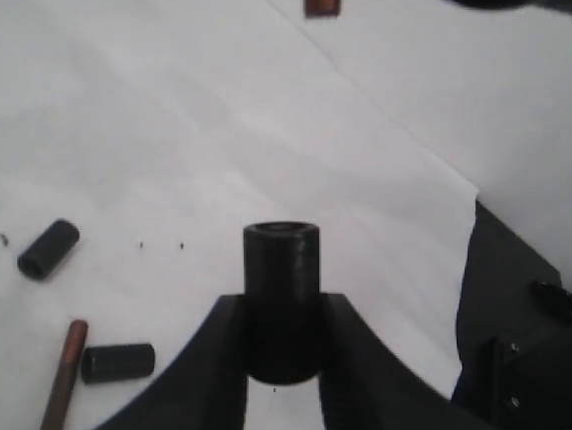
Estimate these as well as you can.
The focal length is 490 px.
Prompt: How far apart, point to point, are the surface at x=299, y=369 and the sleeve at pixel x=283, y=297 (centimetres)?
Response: About 1.6 centimetres.

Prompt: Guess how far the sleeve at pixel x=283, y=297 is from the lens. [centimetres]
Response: Around 10.7 centimetres.

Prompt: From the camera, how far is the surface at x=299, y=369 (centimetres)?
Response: About 10.8 centimetres.

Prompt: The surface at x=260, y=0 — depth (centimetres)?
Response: I'd say 72.7 centimetres.

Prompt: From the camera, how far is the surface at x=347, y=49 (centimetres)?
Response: The depth is 69.7 centimetres.

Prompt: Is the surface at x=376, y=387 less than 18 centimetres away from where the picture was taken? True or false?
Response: true

